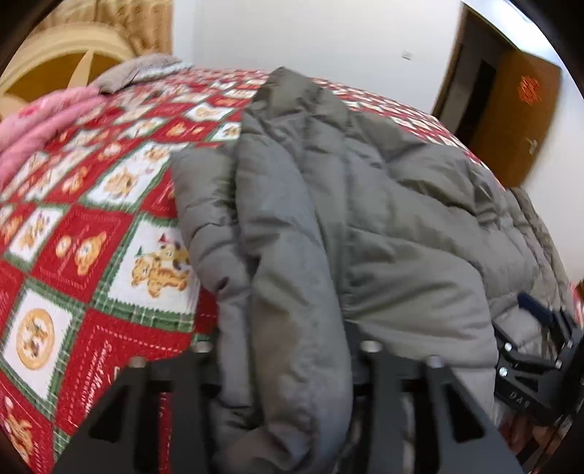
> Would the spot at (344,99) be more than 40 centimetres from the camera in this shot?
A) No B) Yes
B
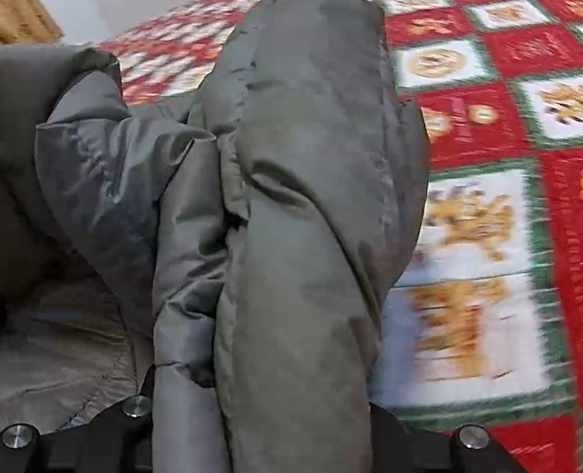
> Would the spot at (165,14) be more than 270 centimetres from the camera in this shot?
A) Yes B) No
B
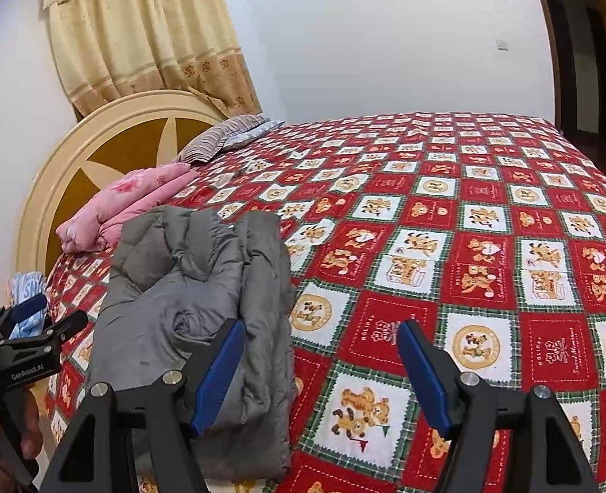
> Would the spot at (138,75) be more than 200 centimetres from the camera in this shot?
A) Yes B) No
B
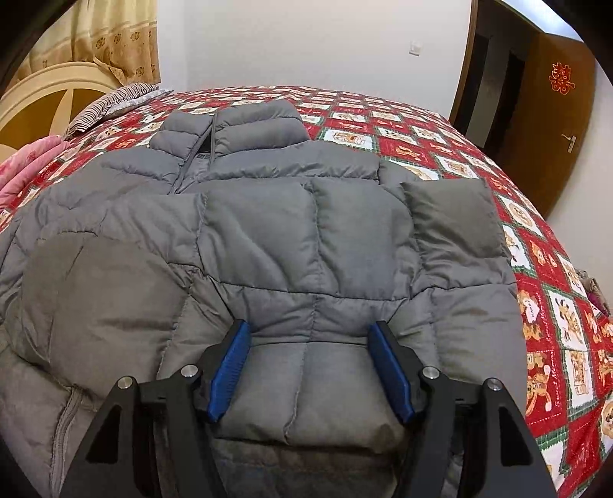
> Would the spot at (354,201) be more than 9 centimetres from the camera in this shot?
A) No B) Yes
B
